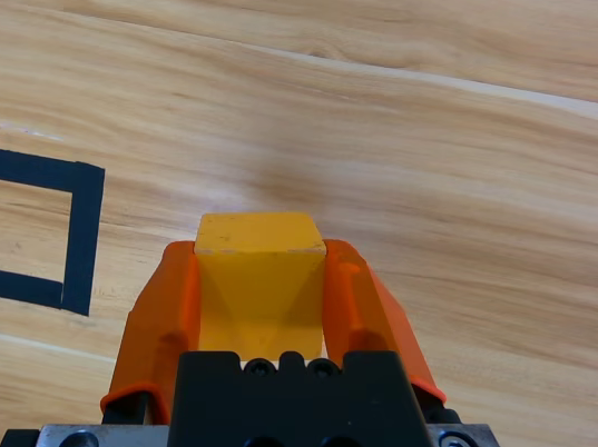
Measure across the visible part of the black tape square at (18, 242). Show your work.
Physical size ≈ 10.0 cm
Opposite edges: (11, 298), (31, 156)
Size in the image = √((31 − 11)² + (298 − 156)²) = 143 px
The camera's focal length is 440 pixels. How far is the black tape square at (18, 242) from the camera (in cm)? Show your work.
Depth = focal length × physical size ÷ size in the image = 440 × 10.0 ÷ 143 = 30.8 cm
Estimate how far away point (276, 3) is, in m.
0.246
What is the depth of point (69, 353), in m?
0.306
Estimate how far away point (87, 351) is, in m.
0.305
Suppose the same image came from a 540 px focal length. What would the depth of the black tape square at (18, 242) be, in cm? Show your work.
Depth = focal length × physical size ÷ size in the image = 540 × 10.0 ÷ 143 = 37.8 cm
